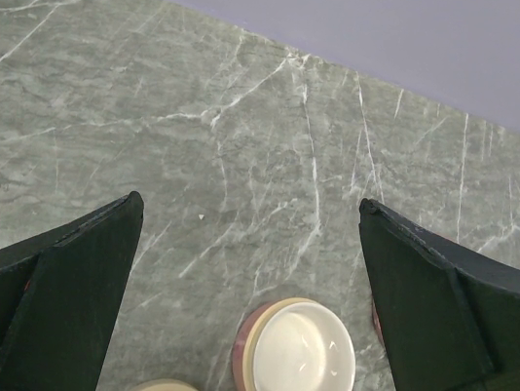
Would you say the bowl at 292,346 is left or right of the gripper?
right
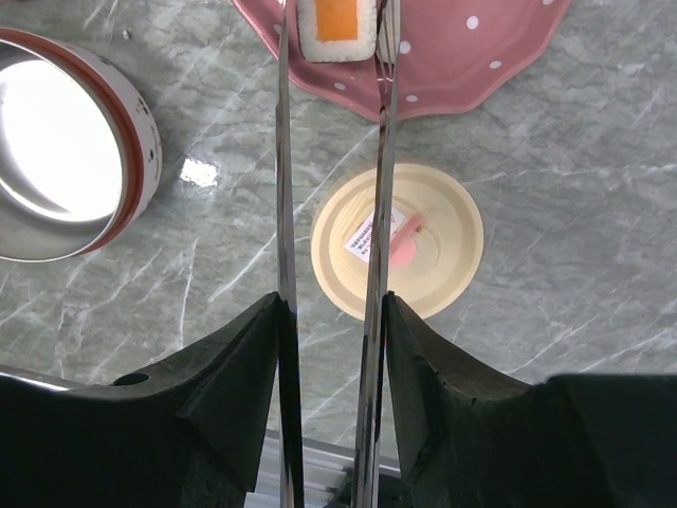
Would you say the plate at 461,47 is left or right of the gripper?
right
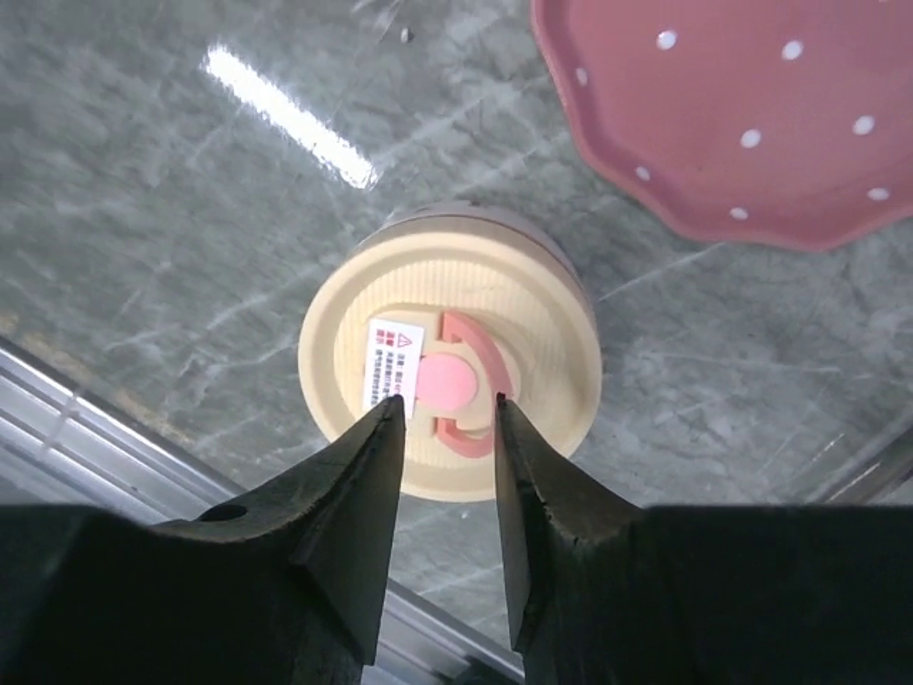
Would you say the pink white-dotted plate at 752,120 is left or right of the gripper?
right
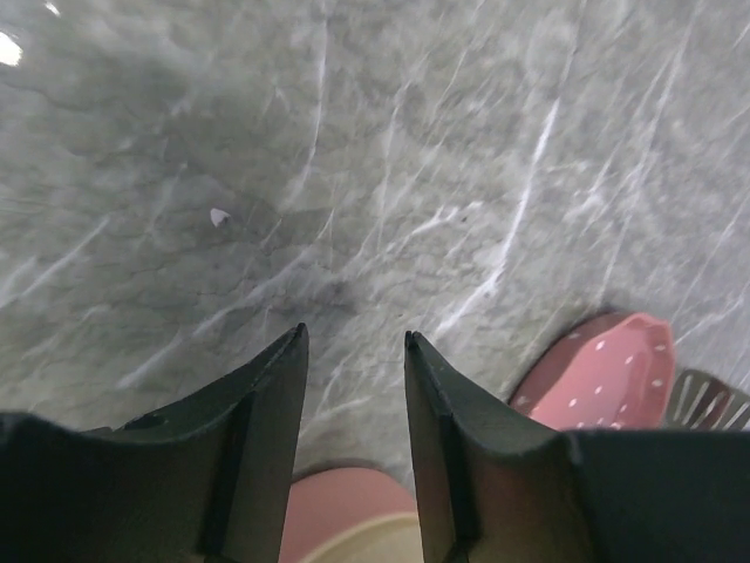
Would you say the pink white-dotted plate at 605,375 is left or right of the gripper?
right
